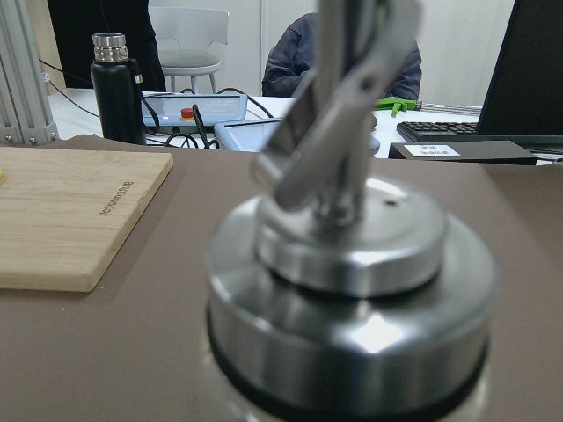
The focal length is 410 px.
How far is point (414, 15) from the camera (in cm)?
11.9
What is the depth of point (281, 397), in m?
0.142
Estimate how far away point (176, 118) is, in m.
0.908
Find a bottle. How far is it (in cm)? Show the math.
Location: (116, 75)
Edges: (94, 90), (139, 87)
Size in pixels = sqrt((139 - 94)^2 + (90 - 87)^2) = 45 px
Actual size: about 7.2 cm
Distance from the camera = focal length * actual size / size in pixels = 410 * 7.2 / 45 = 65.6 cm
